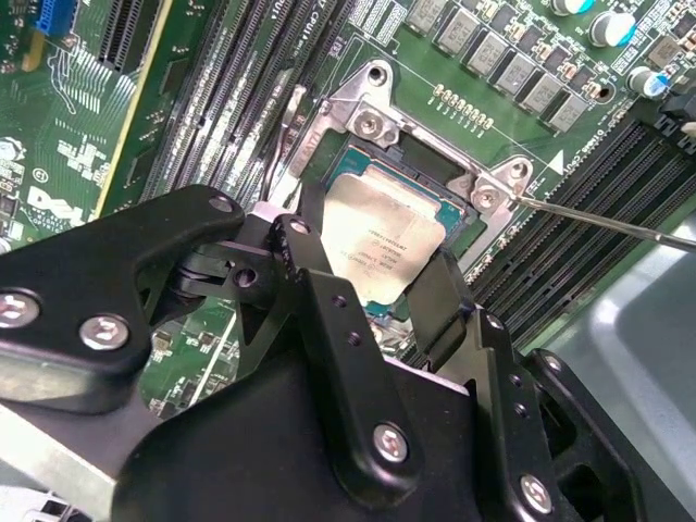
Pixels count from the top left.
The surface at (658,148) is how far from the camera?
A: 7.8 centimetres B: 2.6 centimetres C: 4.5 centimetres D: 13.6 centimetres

D: 13.6 centimetres

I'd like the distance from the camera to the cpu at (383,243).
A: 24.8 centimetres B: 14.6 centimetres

B: 14.6 centimetres

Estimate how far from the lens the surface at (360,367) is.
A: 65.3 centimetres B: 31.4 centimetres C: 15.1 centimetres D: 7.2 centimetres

D: 7.2 centimetres

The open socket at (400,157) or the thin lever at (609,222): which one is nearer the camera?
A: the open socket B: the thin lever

B: the thin lever

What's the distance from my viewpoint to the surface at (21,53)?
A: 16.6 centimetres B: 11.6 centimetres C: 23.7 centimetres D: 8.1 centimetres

B: 11.6 centimetres

